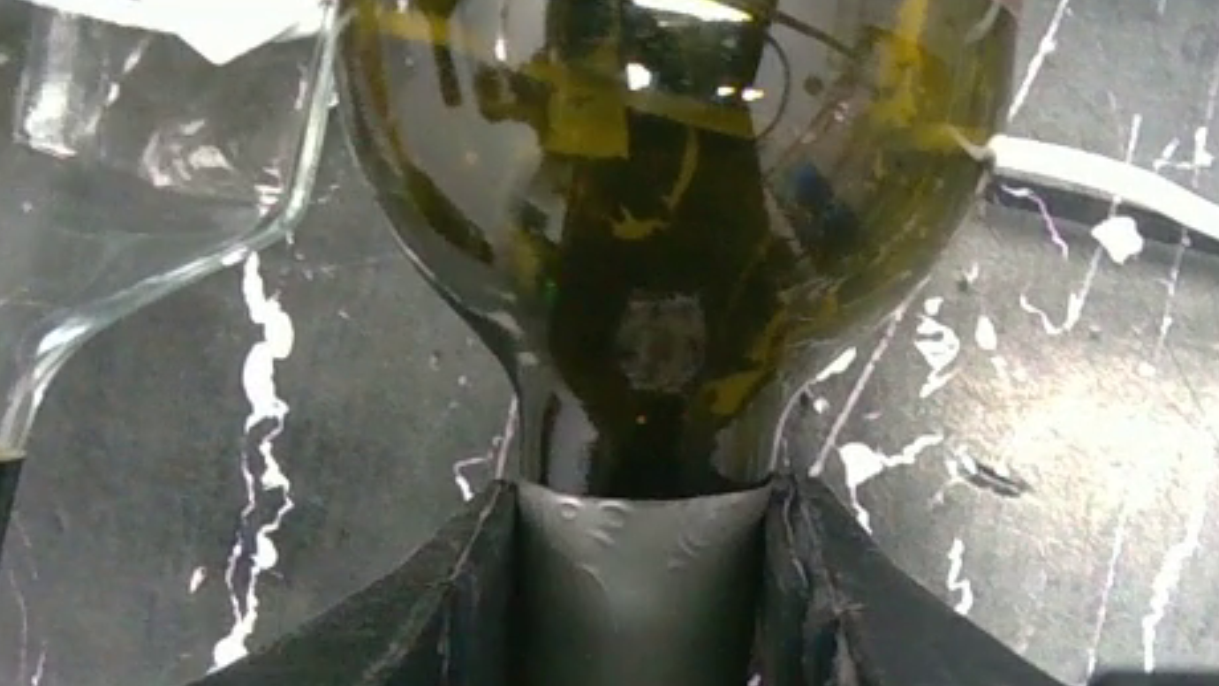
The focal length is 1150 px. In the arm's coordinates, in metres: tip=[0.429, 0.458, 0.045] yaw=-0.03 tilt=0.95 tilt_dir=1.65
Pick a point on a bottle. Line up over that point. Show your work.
Bottle: pixel (674, 46)
Spot straight below the gripper: (651, 505)
Offset right in the picture ≈ 0.013 m
Offset up in the picture ≈ 0.040 m
Picture right, in the arm's axes = (cos(yaw), sin(yaw)) = (cos(-0.03), sin(-0.03)) = (1.000, -0.030)
Picture up, in the arm's axes = (-sin(yaw), cos(yaw)) = (0.030, 1.000)
Move = offset right × picture right + offset up × picture up = 0.013 × (1.000, -0.030) + 0.040 × (0.030, 1.000) = (0.014, 0.040) m
New position = tip + move = (0.429, 0.458) + (0.014, 0.040) = (0.443, 0.498) m
Length of the move = √(0.014² + 0.040²) = 0.042 m
Lined up to begin with (within 0.02 m)? 0.042 ≥ 0.02, so no
